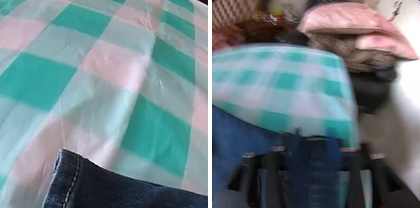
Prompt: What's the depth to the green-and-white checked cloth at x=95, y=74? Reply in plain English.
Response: The camera is 20.5 cm from the green-and-white checked cloth at x=95, y=74.

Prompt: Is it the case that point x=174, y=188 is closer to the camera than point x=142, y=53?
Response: Yep.

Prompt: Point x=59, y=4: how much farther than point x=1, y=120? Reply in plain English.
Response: About 12.3 cm further away.

